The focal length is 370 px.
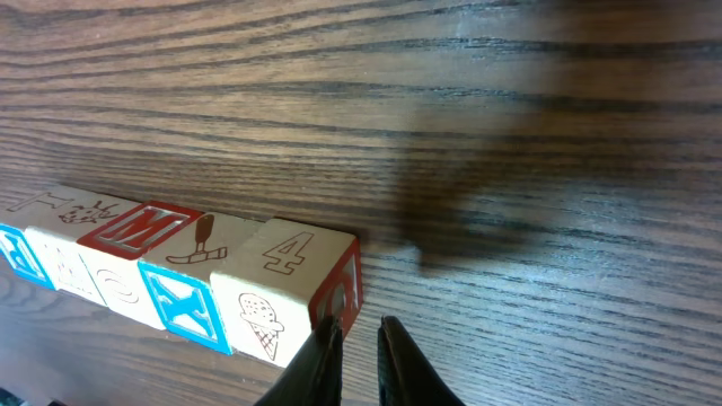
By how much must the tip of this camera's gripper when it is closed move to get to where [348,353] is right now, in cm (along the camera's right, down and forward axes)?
(-0.3, 2.3, 4.3)

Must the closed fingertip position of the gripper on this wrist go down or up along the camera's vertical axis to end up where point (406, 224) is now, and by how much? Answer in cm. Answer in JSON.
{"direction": "up", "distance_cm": 2.8}

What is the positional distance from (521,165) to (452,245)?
0.091 ft

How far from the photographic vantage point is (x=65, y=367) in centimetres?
31.2

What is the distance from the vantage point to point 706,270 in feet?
0.244

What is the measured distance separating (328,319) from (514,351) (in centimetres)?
5.7

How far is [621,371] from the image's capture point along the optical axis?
94 mm

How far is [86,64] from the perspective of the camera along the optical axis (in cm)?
12.0

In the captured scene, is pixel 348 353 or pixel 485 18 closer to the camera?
pixel 485 18

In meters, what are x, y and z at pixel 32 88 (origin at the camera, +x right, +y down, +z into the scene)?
(-0.125, -0.043, 0.139)

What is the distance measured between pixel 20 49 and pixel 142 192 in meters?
0.064

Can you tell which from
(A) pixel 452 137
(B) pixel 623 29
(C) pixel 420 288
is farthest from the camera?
(C) pixel 420 288

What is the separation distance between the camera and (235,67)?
0.097 meters

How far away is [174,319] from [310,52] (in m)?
0.091

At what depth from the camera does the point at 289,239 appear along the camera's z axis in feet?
0.350

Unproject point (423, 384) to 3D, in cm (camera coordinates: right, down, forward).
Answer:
(1.1, 3.0, 6.0)

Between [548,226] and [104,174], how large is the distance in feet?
0.528

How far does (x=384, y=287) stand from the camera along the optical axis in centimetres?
11.4

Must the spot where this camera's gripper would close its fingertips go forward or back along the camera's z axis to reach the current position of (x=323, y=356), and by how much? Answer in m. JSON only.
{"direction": "back", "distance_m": 0.025}

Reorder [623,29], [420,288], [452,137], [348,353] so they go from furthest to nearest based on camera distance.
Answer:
[348,353]
[420,288]
[452,137]
[623,29]

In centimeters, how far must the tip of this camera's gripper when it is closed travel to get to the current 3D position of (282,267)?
2.6

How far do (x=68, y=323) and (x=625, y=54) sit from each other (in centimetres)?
33.6

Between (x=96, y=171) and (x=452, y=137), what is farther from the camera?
(x=96, y=171)

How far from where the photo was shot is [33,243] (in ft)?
0.435

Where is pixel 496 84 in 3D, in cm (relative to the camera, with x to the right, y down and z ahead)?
(2.8, -2.4, 7.4)

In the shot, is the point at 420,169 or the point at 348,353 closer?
the point at 420,169

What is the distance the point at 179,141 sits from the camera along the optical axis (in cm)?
12.0
